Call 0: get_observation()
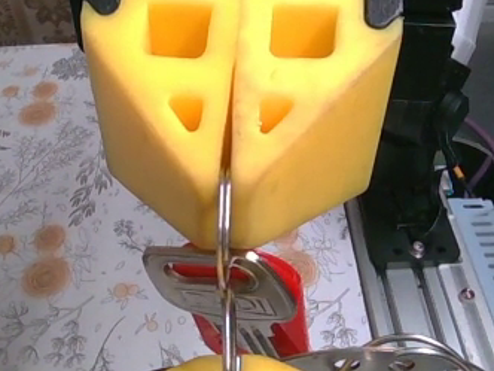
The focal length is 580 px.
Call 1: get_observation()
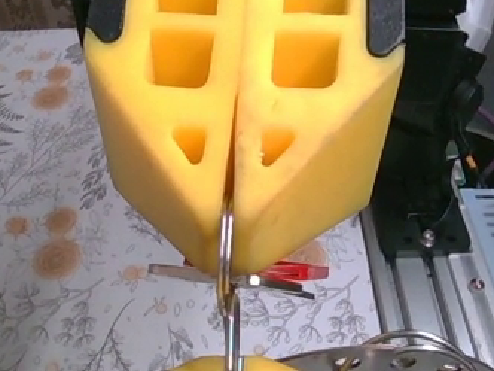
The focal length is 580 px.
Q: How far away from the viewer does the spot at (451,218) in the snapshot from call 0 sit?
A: 51.6 centimeters
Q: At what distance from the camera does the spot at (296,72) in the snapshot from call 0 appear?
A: 8.4 centimeters
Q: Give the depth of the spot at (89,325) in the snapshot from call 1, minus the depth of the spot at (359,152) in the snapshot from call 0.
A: 33.9 centimeters
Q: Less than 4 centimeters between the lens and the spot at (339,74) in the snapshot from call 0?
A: nope
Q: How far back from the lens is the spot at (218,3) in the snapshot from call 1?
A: 9.1 centimeters
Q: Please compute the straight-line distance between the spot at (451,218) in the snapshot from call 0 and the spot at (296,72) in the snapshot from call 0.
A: 46.6 centimeters
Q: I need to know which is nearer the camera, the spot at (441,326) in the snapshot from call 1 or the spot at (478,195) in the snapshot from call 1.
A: the spot at (441,326) in the snapshot from call 1
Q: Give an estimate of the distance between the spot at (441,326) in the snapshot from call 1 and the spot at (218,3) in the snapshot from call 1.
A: 40.1 centimeters
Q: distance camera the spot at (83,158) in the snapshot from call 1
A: 55.6 centimeters
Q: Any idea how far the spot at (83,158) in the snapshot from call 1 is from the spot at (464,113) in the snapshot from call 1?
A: 34.3 centimeters
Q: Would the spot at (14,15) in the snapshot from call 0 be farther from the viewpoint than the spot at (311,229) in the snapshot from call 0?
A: yep
